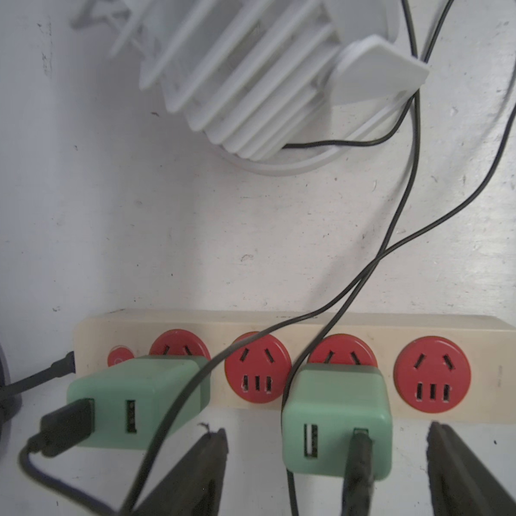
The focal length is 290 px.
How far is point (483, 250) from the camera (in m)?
0.163
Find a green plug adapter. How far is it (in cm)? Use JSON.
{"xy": [337, 402], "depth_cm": 10.8}
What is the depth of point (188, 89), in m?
0.078
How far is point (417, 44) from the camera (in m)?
0.156
